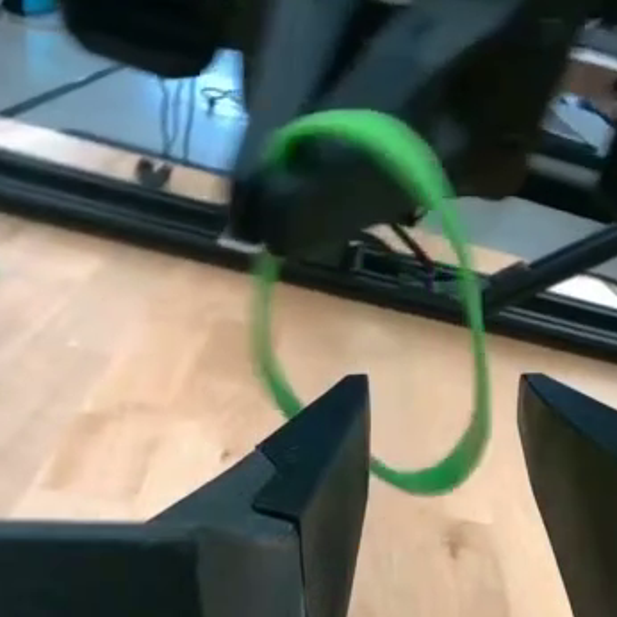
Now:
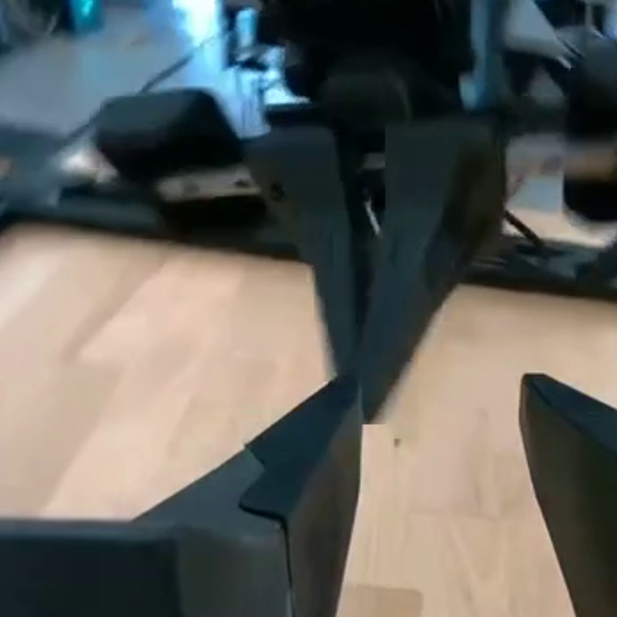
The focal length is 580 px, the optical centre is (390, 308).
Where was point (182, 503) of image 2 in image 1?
on the gripper
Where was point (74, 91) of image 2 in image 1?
[11, 69]
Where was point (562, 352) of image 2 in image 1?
[435, 378]
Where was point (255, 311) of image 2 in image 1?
[104, 299]
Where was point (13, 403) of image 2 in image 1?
out of view
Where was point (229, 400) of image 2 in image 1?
[39, 391]
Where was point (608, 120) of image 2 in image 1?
moved
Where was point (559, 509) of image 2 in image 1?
on the gripper
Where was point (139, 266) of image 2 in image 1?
out of view
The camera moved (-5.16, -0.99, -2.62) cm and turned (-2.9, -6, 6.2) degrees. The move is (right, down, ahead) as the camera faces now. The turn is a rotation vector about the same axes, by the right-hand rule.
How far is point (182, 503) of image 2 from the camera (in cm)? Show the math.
In image 1: it moves with the camera, so can't triangulate
Estimated depth ≈ 6.1 cm
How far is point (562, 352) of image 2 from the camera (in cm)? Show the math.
In image 1: (435, 378)
Lens distortion: small
Without the rotation = (435, 378) rotated by (2.9, 6, -6.2) degrees = (502, 341)
Disparity in x = 502 − 562 = -60 px
Pixels from centre = 502 − 390 = 112 px
Depth = (focal length × move right − pixels from centre × move ahead) ÷ disparity = (580 × (-5.16) − 112 × (-2.62)) ÷ (-60) = (-2992.8 − (-293.44)) ÷ (-60) = -2699.36 ÷ (-60) = 45.0 cm
